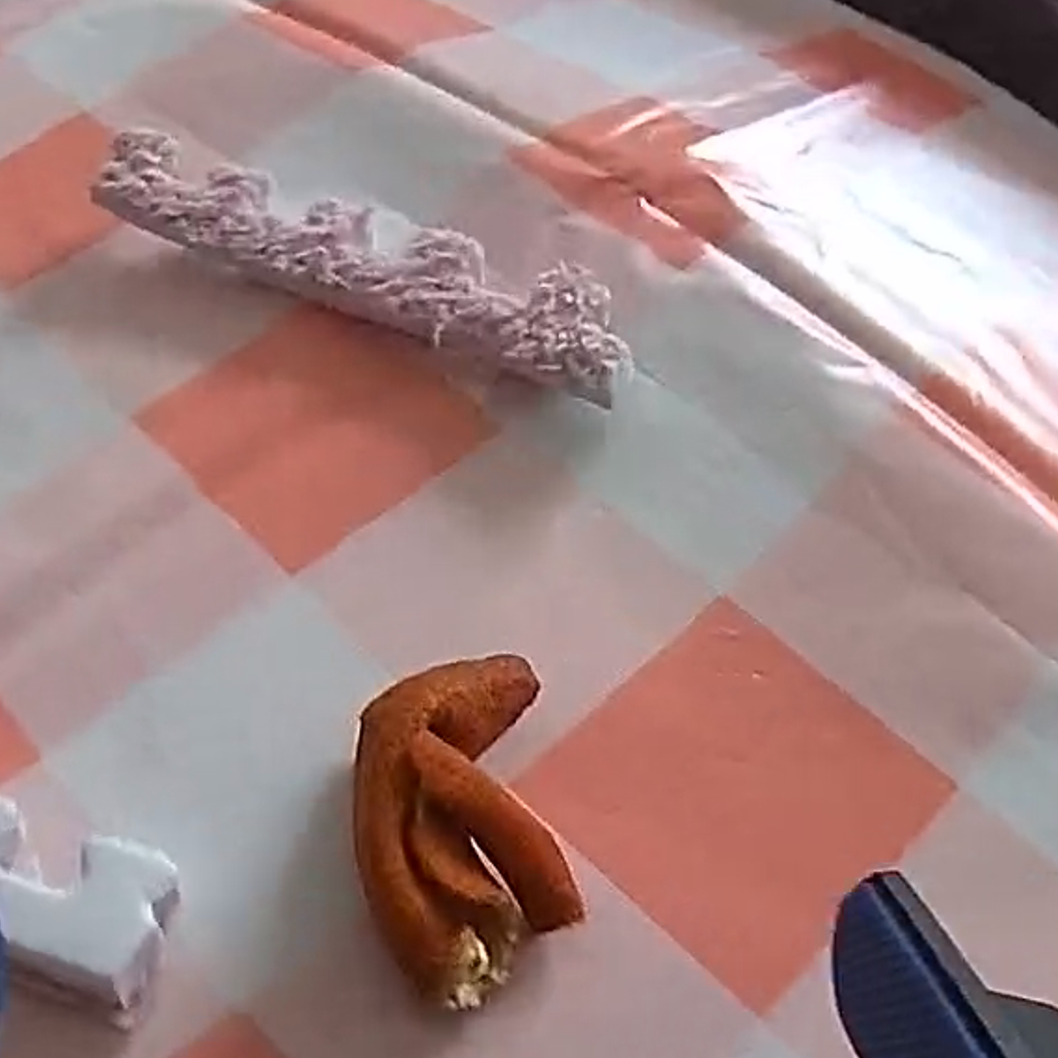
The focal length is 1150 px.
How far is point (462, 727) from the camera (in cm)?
17.5
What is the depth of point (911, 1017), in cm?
9.1
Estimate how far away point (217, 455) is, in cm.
22.9
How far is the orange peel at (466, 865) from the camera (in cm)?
17.4
